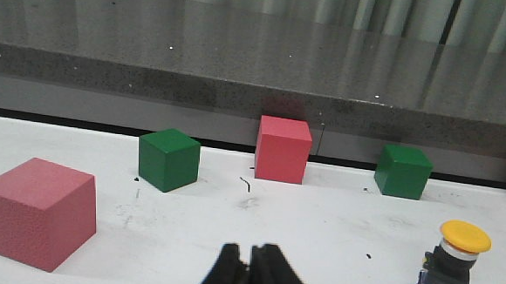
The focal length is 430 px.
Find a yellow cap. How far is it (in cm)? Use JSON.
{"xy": [462, 235], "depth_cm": 33.8}
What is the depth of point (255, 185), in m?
0.51
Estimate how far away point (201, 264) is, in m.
0.37
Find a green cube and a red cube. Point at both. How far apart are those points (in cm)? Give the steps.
Green cube: pixel (168, 153), depth ≈ 44.1 cm
Red cube: pixel (38, 206), depth ≈ 31.1 cm
Difference across the image ≈ 8.1 cm
Depth difference = 44.1 - 31.1 = 13.0 cm
Total distance = √(difference across the image² + depth difference²) = √(8.1² + 13.0²) = 15.3 cm
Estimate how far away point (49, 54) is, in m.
0.52
